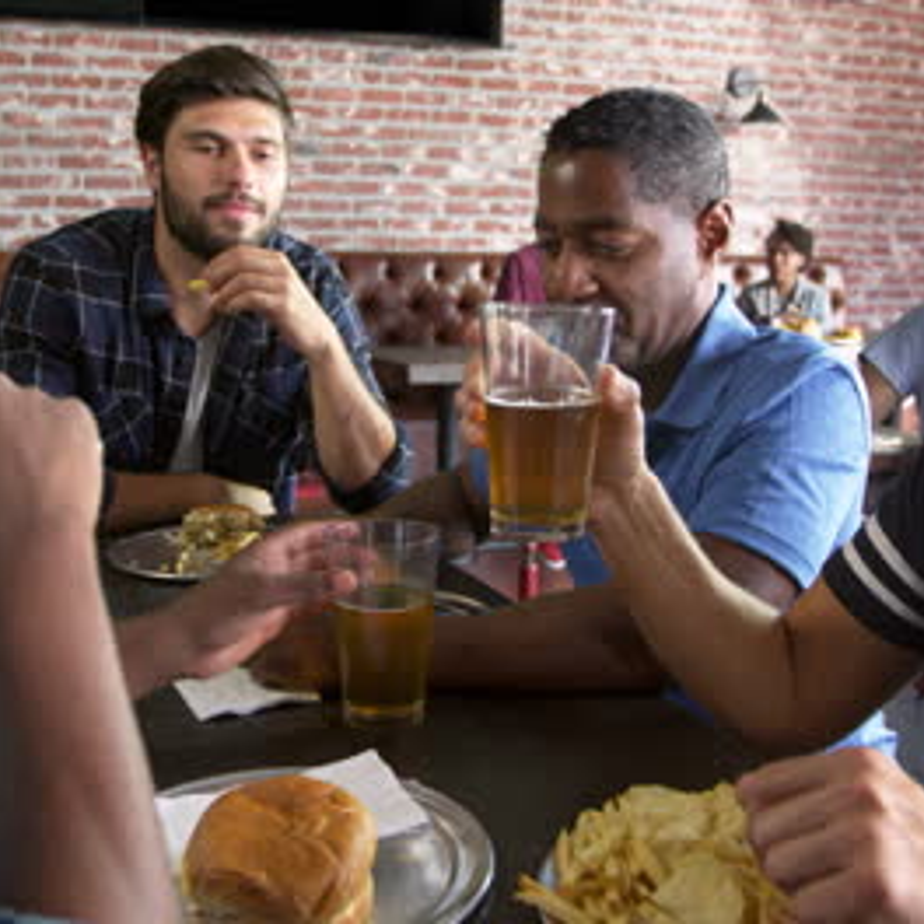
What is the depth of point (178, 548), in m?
1.682
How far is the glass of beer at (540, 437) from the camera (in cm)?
114.8
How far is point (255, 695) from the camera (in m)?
1.170
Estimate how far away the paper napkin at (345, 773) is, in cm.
92.0
